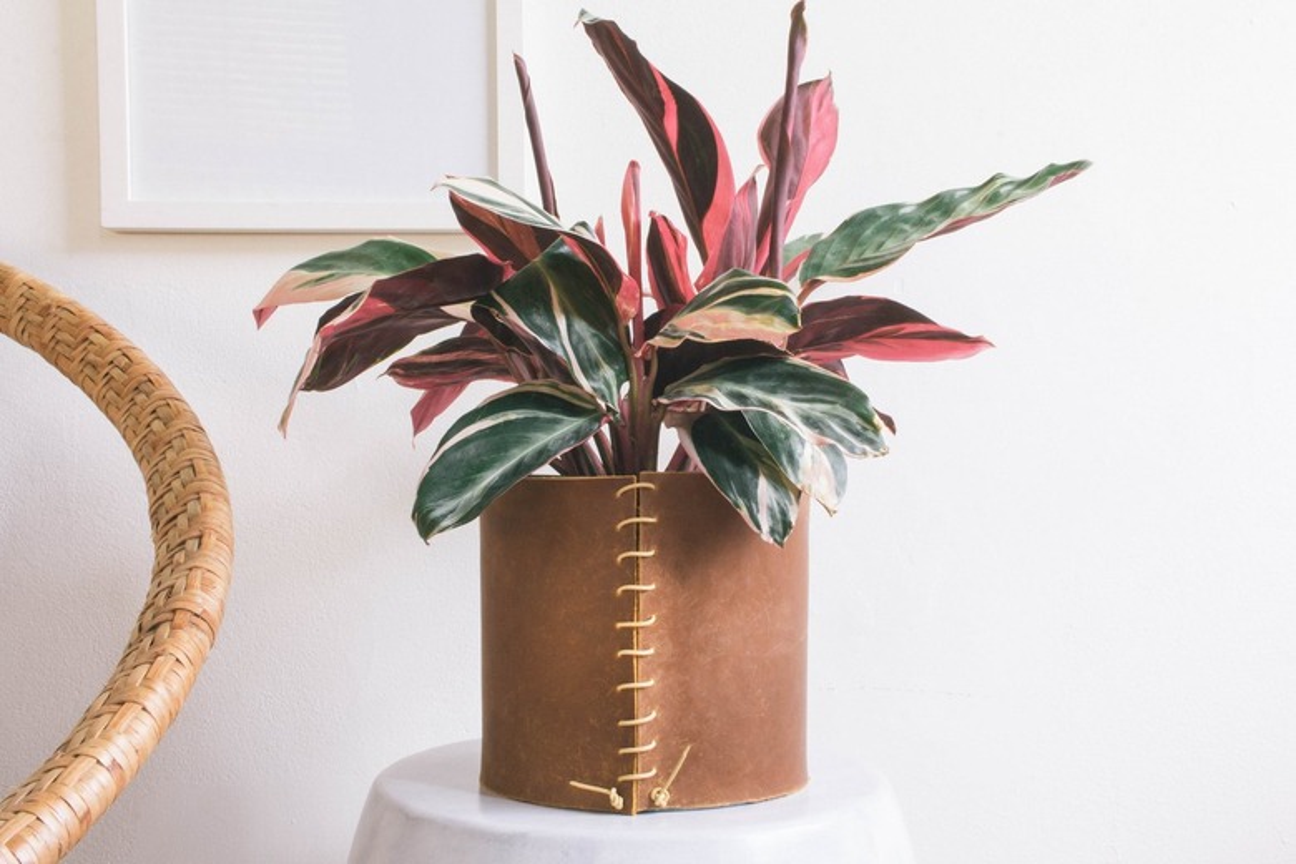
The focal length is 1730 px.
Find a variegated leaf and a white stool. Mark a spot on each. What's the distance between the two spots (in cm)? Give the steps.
Variegated leaf: pixel (918, 225), depth ≈ 92.1 cm
White stool: pixel (519, 831), depth ≈ 88.7 cm
Offset across the image ≈ 37.8 cm
Depth offset = 92.1 - 88.7 = 3.4 cm
Straight-line distance = √(offset across the image² + depth offset²) = √(37.8² + 3.4²) = 38.0 cm
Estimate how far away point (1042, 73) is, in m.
1.246
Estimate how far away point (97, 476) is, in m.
1.252
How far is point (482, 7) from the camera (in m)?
1.234
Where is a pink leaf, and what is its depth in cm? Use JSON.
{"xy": [673, 133], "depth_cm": 94.0}
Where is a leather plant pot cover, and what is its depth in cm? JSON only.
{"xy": [640, 647], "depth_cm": 92.4}
